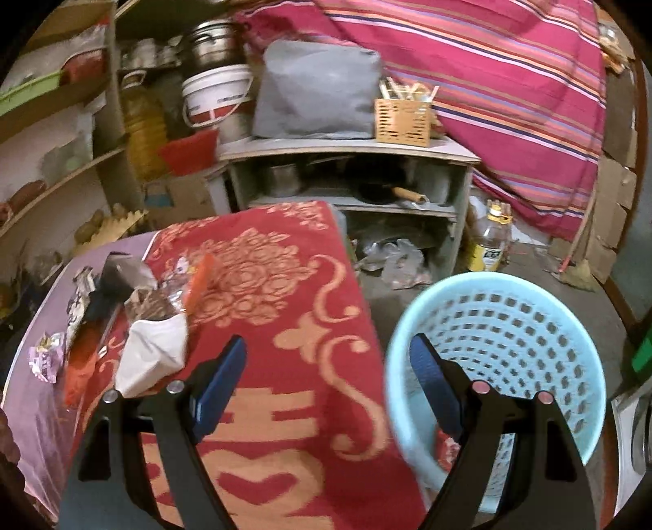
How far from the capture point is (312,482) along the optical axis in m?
0.12

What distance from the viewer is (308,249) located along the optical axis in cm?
33.6

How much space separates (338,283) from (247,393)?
15.2 centimetres

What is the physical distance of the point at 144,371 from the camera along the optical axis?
168mm

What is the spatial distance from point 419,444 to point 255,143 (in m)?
0.92

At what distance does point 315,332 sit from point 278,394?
2.68 inches

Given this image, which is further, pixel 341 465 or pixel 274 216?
pixel 274 216

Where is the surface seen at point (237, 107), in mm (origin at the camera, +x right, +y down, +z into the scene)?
(-348, -621, 785)

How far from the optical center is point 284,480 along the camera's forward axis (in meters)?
0.12

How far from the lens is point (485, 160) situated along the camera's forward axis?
839 mm

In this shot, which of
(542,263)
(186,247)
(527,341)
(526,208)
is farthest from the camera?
(542,263)

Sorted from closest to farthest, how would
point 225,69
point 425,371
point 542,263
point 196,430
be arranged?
point 196,430
point 425,371
point 225,69
point 542,263

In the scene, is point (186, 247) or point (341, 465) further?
point (186, 247)

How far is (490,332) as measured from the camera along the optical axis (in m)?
0.28

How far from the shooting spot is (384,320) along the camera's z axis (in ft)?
2.74

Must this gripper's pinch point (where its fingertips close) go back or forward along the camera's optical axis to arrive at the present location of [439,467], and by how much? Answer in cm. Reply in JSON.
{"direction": "back", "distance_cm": 2.0}

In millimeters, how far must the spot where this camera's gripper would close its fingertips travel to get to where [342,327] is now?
104

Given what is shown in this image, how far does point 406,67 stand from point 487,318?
915mm

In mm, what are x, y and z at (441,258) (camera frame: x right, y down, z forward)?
(424, -34, 871)

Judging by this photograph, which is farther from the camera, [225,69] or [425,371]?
[225,69]

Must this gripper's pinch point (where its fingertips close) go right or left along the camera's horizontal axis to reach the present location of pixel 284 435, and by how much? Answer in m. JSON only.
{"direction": "left", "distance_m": 0.033}

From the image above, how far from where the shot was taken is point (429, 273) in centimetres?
94.6

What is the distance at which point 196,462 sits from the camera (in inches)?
1.64

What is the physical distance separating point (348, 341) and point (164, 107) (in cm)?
121.4

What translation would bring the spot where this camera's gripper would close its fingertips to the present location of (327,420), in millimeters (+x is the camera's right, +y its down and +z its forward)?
(-1, 77, 32)

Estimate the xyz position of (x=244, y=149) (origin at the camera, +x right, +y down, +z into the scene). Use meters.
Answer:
(-0.271, -0.387, 0.727)

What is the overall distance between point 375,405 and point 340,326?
0.08 m
